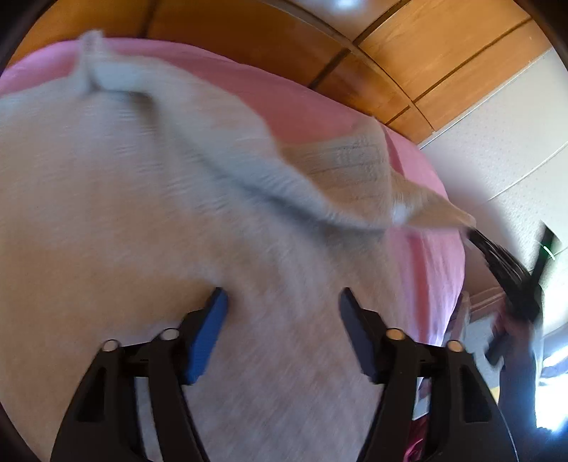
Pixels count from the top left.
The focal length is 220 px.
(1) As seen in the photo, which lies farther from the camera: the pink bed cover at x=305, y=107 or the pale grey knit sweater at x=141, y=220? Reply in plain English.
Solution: In terms of distance to the camera, between the pink bed cover at x=305, y=107 and the pale grey knit sweater at x=141, y=220 the larger belongs to the pink bed cover.
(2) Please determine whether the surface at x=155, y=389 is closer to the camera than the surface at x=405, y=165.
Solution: Yes.
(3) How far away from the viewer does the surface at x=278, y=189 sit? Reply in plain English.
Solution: From where the picture was taken, the surface at x=278, y=189 is about 0.144 m away.
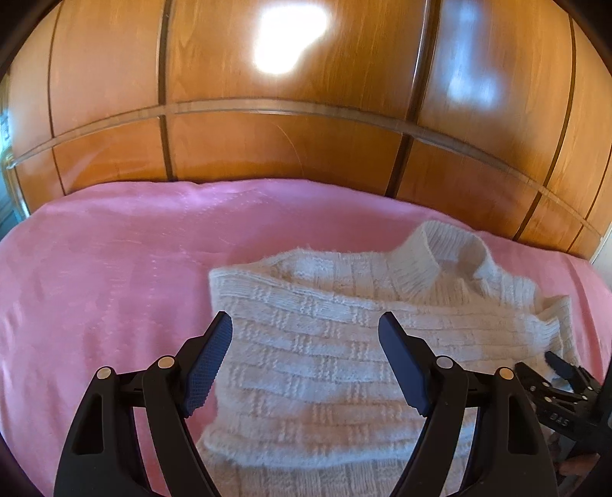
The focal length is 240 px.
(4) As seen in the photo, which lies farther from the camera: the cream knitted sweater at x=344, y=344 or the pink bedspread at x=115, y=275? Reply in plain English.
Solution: In terms of distance to the camera, between the cream knitted sweater at x=344, y=344 and the pink bedspread at x=115, y=275 the larger belongs to the pink bedspread.
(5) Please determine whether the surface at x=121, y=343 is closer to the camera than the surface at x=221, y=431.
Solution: No.
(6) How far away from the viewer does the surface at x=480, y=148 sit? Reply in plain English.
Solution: From where the picture was taken, the surface at x=480, y=148 is about 0.300 m away.
